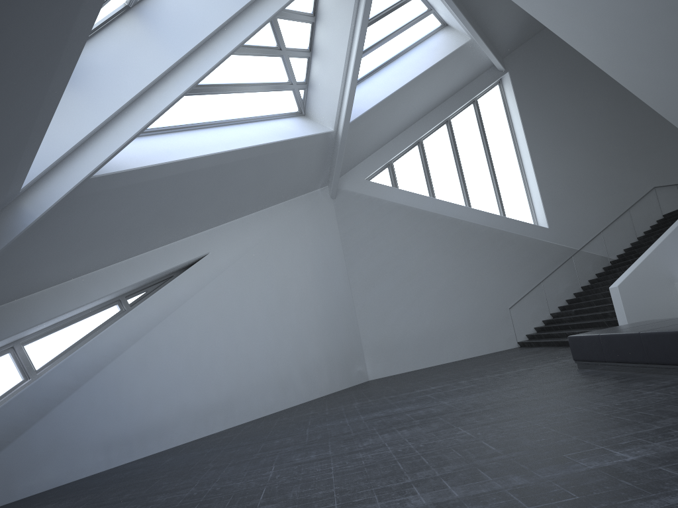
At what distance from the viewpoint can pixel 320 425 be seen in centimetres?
934

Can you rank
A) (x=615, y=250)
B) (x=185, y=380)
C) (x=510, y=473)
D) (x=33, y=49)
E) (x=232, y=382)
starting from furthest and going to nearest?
(x=615, y=250), (x=232, y=382), (x=185, y=380), (x=510, y=473), (x=33, y=49)

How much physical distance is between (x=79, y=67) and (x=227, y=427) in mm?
7094

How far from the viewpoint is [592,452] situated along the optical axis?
456 centimetres

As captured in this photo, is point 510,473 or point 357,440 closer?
point 510,473

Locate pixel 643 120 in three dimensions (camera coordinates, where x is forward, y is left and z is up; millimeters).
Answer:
(22710, -11793, 5186)

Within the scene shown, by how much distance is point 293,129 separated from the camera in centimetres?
1493

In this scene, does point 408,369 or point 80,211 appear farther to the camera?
point 408,369

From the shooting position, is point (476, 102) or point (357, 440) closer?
point (357, 440)

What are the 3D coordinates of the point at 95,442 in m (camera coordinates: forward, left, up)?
(9.07, 3.76, -2.91)

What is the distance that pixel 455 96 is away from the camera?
20.2 metres

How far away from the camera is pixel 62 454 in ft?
28.1

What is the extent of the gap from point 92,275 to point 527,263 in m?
14.3

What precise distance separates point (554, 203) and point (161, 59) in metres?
15.5

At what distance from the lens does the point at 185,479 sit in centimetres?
694

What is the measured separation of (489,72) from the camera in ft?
68.5

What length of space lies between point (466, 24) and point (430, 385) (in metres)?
10.9

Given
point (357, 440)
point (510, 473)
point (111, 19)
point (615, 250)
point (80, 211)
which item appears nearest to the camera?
point (510, 473)

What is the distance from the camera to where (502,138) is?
2123 cm

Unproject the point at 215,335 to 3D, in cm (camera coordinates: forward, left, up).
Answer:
(1200, 252, -167)

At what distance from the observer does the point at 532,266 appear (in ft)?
64.8

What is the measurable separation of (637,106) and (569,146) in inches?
155

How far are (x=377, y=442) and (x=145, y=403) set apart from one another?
4954 millimetres
